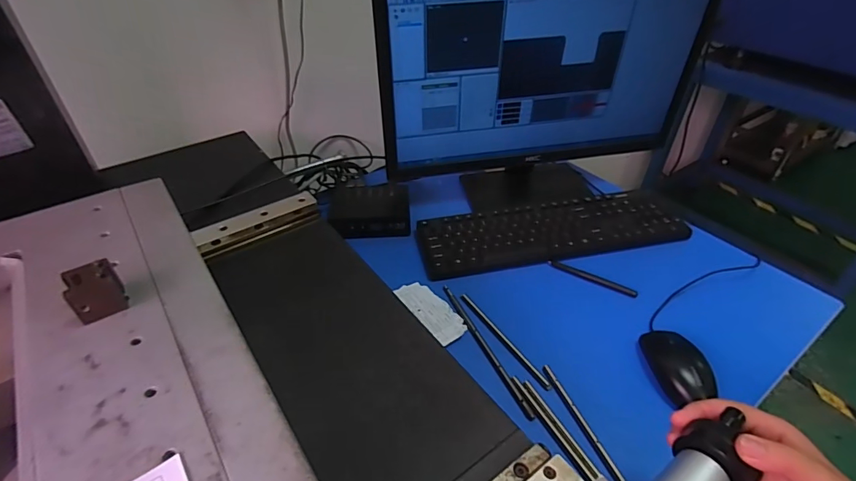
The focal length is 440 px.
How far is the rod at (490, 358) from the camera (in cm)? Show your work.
Edge pixels: (444, 286), (534, 419)
True span ≈ 21.1 cm
Apparent span = √((534 - 444)² + (419 - 286)²) = 161 px
Distance from the camera = focal length · true span / apparent span = 440 · 21.1 / 161 = 57.7 cm
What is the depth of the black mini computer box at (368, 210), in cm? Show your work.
Edge pixels: (326, 216), (410, 211)
True span ≈ 14.3 cm
Apparent span = √((410 - 326)² + (216 - 211)²) = 84 px
Distance from the camera = focal length · true span / apparent span = 440 · 14.3 / 84 = 74.9 cm
